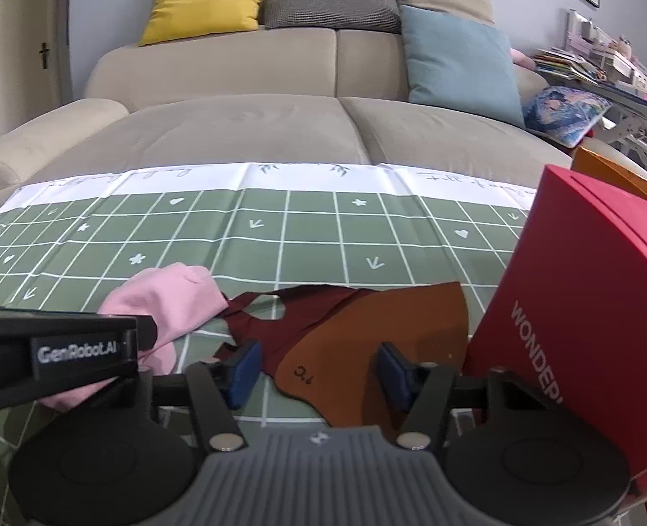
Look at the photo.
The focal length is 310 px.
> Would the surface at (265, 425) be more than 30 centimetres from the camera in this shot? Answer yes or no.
No.
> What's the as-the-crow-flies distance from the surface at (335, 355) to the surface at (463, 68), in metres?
That's roughly 1.021 metres.
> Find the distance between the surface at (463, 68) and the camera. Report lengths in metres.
It's about 0.802 metres away.
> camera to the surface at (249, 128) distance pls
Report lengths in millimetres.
The surface at (249, 128) sits about 511 millimetres away.
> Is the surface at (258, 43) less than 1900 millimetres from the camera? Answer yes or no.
Yes.
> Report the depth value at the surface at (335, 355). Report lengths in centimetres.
Looks like 15.8 centimetres.
